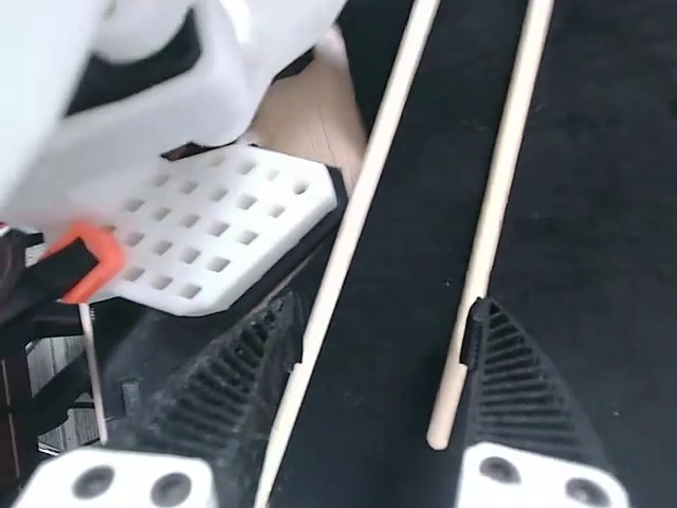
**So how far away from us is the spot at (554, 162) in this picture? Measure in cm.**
roughly 14.1 cm

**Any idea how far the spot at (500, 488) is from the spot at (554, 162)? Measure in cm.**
roughly 10.1 cm

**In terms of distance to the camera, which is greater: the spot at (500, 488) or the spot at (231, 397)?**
the spot at (231, 397)

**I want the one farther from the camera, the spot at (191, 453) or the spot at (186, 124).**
the spot at (186, 124)

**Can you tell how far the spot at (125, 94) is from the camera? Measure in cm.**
roughly 9.4 cm

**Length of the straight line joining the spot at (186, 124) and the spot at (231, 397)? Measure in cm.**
roughly 5.9 cm

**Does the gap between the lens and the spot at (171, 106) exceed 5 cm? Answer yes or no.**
yes

